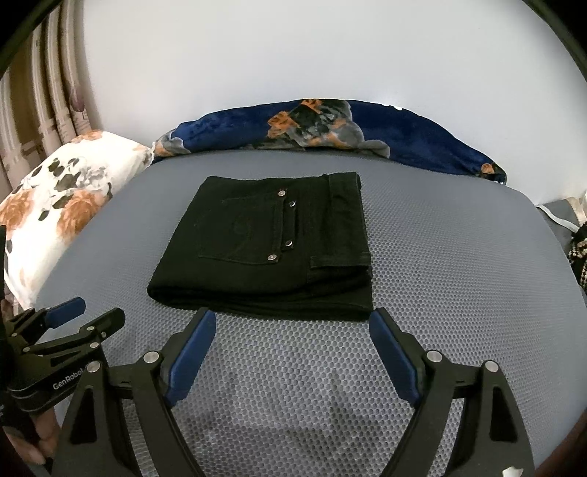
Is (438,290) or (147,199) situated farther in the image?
(147,199)

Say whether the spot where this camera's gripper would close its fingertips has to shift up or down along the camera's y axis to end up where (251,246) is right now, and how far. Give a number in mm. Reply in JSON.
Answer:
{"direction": "up", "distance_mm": 40}

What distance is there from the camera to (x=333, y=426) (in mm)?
146

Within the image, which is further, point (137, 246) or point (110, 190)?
point (110, 190)

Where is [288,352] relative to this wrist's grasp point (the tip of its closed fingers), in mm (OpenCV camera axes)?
(-6, 61, 69)

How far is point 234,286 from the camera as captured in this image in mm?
213

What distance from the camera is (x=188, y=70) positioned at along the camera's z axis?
456mm

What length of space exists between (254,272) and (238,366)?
0.313 feet

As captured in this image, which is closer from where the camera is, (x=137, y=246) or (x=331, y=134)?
(x=137, y=246)

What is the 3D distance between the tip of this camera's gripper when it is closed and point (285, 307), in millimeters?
88

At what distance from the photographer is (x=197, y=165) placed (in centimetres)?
50.0

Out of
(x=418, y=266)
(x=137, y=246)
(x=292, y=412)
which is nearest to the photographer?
(x=292, y=412)

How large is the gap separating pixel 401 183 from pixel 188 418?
48.3 centimetres

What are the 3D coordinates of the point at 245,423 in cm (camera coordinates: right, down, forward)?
(-4.1, 15.2, 15.0)

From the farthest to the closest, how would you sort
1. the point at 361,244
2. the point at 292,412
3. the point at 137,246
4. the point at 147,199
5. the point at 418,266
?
1. the point at 147,199
2. the point at 137,246
3. the point at 418,266
4. the point at 361,244
5. the point at 292,412

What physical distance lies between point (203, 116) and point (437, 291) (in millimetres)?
668

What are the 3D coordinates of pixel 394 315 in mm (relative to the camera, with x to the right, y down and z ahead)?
(108, 70, 216)

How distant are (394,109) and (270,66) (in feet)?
1.07

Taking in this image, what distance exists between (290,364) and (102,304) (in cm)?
28.1

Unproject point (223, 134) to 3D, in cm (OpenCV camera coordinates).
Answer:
(-17.4, -28.9, 49.9)

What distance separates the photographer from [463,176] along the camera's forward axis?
1.353 feet

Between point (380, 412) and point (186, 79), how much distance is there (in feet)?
2.73

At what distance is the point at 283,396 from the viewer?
0.556ft

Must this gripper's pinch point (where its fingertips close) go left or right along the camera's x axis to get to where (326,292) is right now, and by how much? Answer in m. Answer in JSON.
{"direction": "right", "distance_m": 0.031}

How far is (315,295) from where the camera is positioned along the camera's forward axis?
211 millimetres

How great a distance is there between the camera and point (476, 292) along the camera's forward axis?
216 mm

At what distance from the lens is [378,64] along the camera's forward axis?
37.1 centimetres
